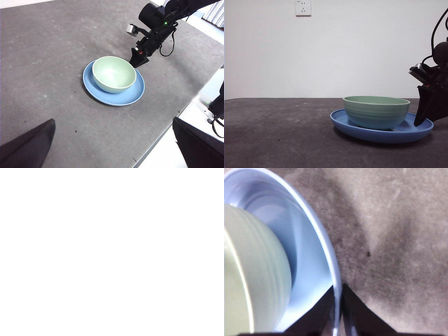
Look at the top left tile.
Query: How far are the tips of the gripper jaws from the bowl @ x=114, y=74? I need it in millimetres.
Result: 427 mm
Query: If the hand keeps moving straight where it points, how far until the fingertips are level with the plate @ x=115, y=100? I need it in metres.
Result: 0.321 m
